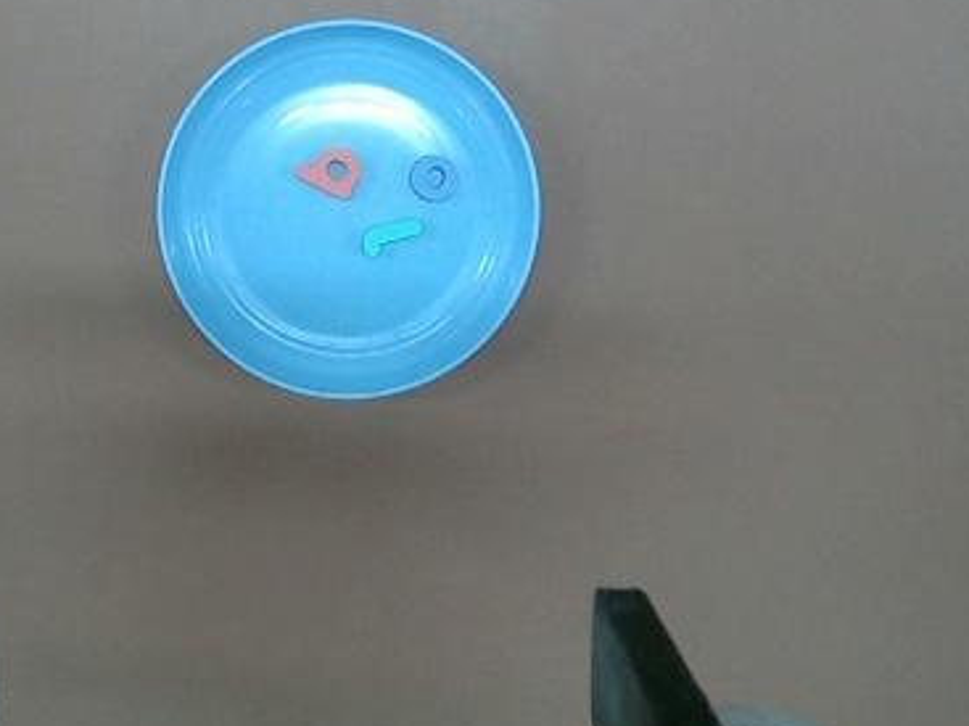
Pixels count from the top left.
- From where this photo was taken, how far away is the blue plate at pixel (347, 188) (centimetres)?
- About 54.3 cm.
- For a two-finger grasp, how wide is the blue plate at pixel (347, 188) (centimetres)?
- 19.7 cm or so.
